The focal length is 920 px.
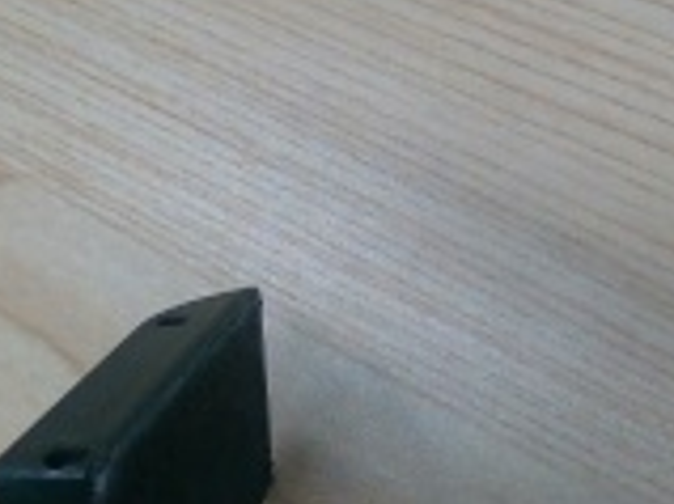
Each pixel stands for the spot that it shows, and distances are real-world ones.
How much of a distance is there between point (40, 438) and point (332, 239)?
6.1cm

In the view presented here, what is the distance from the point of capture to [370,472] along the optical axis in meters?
0.104

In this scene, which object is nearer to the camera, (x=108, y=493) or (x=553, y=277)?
(x=108, y=493)

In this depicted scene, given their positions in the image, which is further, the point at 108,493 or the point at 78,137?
the point at 78,137

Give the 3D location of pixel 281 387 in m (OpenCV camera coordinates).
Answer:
(-0.006, 0.016, 0.112)

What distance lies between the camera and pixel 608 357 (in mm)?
106

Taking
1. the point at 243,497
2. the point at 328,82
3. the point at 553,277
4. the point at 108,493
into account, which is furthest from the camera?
the point at 328,82

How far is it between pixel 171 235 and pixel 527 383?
0.166 ft

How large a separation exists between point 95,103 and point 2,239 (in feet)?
0.079

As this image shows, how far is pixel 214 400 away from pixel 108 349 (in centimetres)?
4.2

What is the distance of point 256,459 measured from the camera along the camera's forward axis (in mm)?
91

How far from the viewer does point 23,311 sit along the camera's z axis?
0.403 ft

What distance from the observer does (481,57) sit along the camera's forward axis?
0.439 ft

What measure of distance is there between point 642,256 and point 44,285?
76mm

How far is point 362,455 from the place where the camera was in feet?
0.344

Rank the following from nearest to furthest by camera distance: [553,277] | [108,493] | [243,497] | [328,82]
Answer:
[108,493]
[243,497]
[553,277]
[328,82]

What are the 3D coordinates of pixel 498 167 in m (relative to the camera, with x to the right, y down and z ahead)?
(0.022, -0.011, 0.123)

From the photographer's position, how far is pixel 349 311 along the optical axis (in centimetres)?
11.5

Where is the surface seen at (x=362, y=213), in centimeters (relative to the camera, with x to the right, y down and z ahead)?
(0.4, -0.5, 12.3)

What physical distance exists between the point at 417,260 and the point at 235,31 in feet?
0.162

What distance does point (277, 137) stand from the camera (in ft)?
0.431

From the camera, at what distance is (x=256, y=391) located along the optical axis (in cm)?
8.8

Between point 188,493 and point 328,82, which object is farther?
point 328,82
